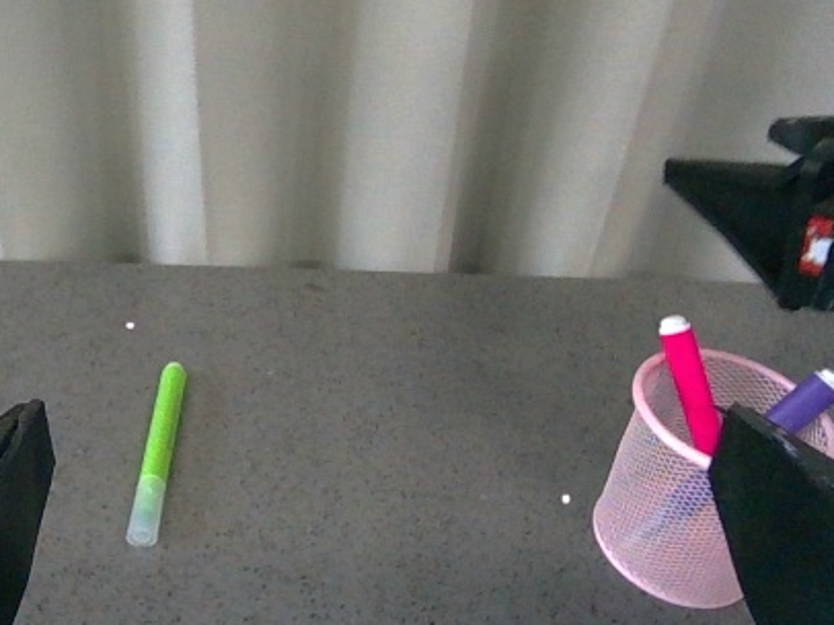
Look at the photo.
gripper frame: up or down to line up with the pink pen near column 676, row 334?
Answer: down
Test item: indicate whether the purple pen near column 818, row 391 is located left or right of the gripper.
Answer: right
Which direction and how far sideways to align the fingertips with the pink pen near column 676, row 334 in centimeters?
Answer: 14.9 centimeters right
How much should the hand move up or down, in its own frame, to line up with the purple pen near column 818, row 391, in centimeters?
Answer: 14.7 centimeters down
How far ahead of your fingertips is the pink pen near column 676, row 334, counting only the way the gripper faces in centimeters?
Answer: roughly 20.2 centimeters
